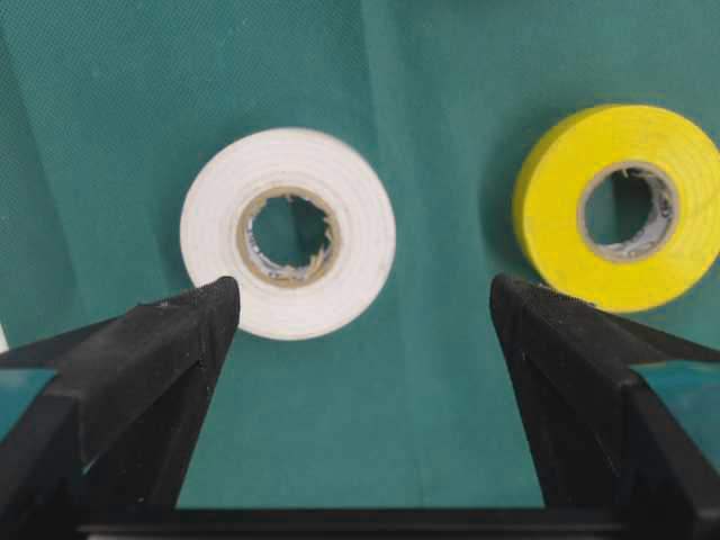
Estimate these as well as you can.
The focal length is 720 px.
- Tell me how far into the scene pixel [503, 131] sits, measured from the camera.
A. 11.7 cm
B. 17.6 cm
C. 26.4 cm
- C
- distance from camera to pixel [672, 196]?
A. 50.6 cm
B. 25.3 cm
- B
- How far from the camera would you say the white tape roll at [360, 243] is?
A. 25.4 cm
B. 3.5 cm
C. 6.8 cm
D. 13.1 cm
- A
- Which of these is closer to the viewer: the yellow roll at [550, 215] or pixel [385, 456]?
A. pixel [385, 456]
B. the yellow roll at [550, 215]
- B
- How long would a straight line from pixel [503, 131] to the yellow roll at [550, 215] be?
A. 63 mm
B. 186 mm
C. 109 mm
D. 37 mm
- D
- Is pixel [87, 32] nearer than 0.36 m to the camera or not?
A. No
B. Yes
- B
